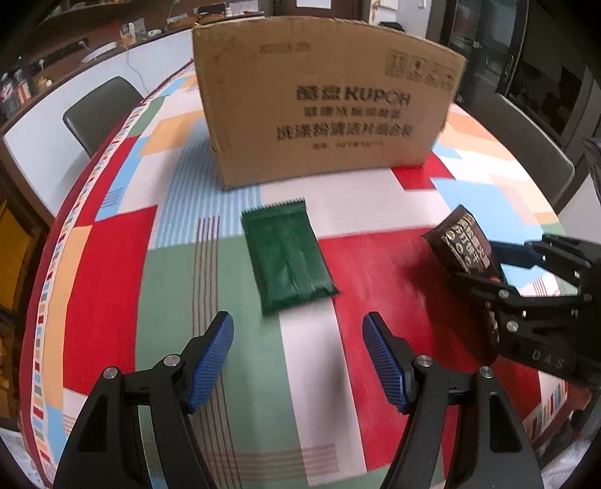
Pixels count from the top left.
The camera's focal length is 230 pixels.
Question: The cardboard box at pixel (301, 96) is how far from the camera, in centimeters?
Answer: 13.9 centimeters

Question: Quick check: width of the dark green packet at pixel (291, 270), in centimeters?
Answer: 4.9 centimeters

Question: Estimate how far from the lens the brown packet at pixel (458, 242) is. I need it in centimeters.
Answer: 13.3 centimeters

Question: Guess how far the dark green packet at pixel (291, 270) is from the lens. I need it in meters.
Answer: 0.155 meters

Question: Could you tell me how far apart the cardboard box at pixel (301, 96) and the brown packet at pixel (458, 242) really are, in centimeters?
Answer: 15.2 centimeters

